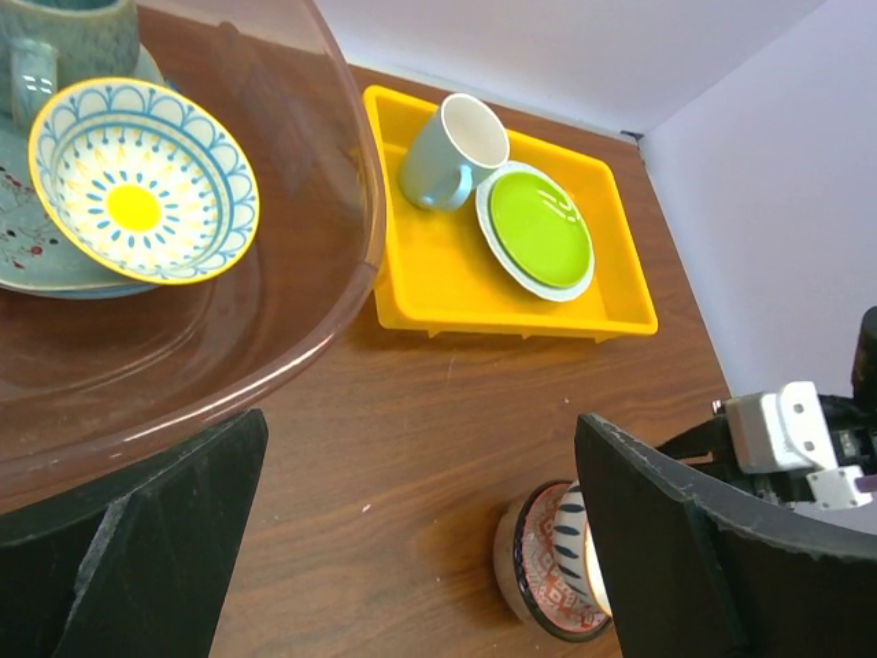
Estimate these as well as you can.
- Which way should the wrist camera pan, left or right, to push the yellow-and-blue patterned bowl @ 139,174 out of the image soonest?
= right
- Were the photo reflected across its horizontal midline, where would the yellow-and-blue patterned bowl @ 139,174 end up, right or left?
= left
